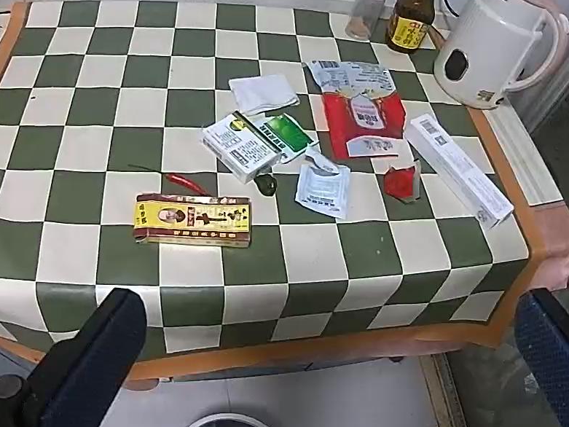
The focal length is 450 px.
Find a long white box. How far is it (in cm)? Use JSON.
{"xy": [460, 170], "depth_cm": 55.1}
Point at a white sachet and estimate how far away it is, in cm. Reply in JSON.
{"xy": [323, 188], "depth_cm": 49.1}
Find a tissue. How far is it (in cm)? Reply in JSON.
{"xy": [264, 91], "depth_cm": 54.8}
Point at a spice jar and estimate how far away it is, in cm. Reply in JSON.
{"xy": [371, 7], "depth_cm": 67.9}
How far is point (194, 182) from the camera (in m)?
0.449
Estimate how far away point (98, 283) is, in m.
0.359
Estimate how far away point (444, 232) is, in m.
0.500
